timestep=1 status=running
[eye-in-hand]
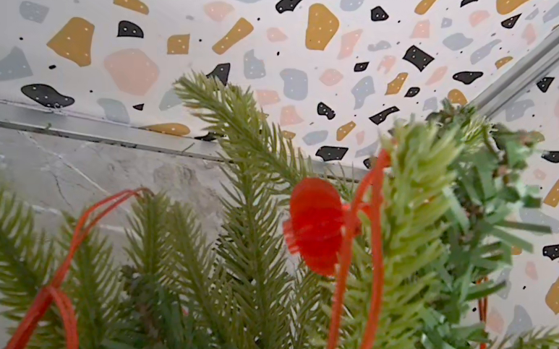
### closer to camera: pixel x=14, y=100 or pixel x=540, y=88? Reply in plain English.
That's pixel x=14, y=100.

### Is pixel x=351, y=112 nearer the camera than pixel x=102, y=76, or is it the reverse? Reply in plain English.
The closer one is pixel x=102, y=76.

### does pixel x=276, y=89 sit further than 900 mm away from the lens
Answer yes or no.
No.

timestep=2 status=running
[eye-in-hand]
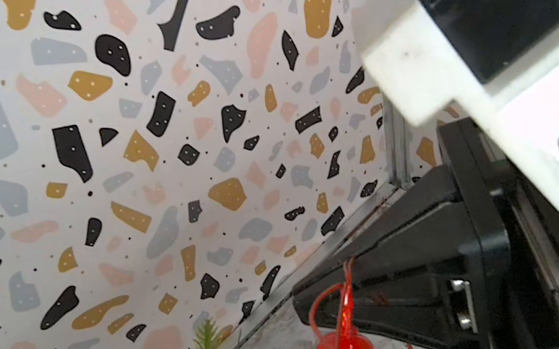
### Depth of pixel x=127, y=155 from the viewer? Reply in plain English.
Maybe 533 mm.

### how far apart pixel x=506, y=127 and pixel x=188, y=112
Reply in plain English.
The distance is about 473 mm.

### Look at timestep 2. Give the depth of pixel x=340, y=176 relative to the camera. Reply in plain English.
Roughly 796 mm.

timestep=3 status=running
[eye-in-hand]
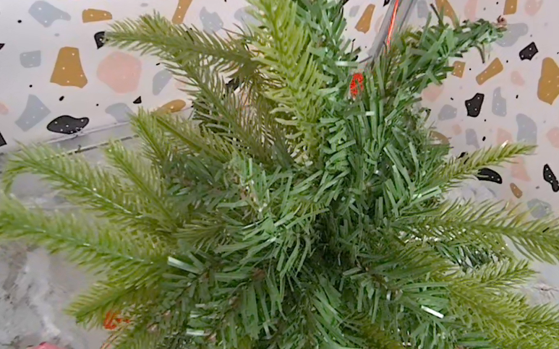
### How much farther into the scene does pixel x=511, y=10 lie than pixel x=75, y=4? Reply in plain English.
Pixel x=511, y=10 sits 196 mm further back.

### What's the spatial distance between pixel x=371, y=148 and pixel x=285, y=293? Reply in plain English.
That's roughly 73 mm.

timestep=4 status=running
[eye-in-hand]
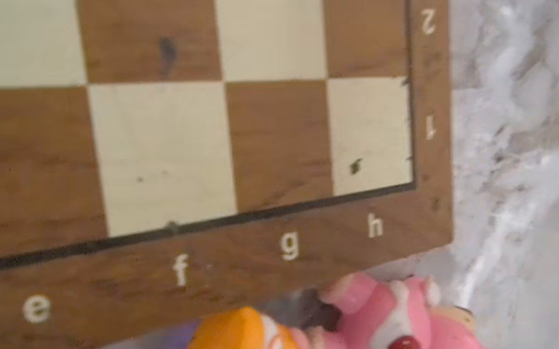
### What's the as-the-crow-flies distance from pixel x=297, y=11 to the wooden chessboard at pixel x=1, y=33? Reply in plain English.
It's about 56 mm.

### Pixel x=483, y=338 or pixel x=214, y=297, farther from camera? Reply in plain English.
Pixel x=483, y=338 is the farther one.

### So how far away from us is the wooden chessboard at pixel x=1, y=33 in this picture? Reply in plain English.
83 mm.

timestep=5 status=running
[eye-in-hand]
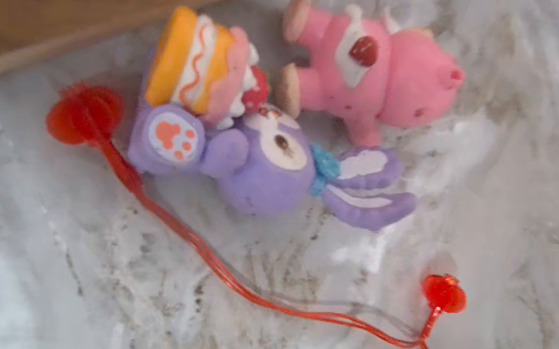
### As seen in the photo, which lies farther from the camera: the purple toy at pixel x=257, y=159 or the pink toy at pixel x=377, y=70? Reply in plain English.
It's the pink toy.

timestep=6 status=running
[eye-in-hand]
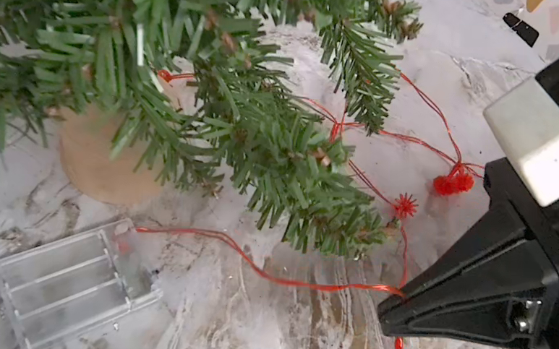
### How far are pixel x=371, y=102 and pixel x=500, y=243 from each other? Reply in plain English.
Looks like 87 mm.

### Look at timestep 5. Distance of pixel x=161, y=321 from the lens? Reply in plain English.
158 mm from the camera.

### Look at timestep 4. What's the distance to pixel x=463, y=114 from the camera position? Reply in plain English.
Its depth is about 181 mm.

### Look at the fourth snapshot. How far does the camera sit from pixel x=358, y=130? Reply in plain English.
Somewhere near 118 mm.

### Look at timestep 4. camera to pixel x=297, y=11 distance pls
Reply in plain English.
The depth is 109 mm.

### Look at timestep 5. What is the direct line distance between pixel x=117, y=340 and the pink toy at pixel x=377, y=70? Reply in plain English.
Somewhere around 115 mm.

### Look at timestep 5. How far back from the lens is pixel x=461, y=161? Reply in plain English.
Close to 222 mm.

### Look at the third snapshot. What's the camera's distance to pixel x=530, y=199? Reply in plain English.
Close to 786 mm.

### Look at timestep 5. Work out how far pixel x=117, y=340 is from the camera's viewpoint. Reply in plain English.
Depth: 152 mm.

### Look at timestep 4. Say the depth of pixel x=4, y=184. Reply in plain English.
That's 83 mm.

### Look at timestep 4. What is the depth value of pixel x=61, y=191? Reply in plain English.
The depth is 87 mm.

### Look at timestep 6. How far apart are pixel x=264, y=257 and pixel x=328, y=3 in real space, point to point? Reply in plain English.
Around 230 mm.

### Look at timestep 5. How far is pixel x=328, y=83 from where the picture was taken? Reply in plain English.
Somewhere near 163 mm.

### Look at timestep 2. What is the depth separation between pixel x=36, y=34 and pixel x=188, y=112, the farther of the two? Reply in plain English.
Roughly 125 mm farther from the camera.

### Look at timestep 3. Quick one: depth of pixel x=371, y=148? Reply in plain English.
Looks like 211 mm.

